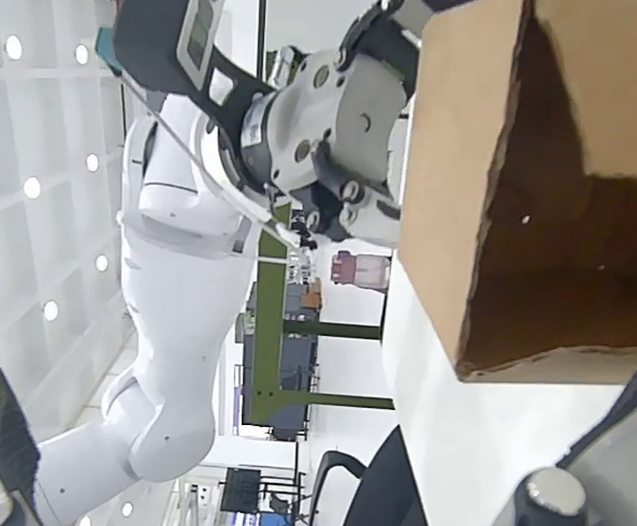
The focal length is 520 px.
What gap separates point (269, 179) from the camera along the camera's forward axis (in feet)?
0.98

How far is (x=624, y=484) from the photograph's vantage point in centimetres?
7.2

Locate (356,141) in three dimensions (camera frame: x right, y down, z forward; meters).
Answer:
(0.017, -0.059, 0.256)

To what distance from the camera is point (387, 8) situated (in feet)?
0.78

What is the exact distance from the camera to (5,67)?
5.07 meters

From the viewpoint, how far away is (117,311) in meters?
6.82

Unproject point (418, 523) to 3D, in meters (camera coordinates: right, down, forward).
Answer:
(0.132, 0.338, 0.635)

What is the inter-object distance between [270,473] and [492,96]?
5.61 meters

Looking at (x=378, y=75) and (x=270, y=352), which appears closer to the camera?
(x=378, y=75)

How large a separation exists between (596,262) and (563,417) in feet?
0.26

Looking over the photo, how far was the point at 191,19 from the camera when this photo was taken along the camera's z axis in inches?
8.43

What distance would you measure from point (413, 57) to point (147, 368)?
0.35m

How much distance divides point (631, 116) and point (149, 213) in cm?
33.6

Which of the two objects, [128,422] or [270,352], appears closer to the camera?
[128,422]

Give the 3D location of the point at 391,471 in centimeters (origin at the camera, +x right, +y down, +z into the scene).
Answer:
(11.0, 31.0, 74.0)

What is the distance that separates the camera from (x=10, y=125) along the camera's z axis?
5.12 metres

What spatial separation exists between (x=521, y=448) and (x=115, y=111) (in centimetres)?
738.6

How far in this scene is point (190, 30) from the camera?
0.22m

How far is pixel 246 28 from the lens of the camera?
569.5cm

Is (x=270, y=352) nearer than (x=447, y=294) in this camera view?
No

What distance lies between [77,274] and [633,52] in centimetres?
687.8

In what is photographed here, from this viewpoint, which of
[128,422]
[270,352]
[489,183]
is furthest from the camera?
[270,352]

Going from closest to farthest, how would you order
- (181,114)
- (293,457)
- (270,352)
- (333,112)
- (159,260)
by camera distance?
(333,112) < (181,114) < (159,260) < (270,352) < (293,457)
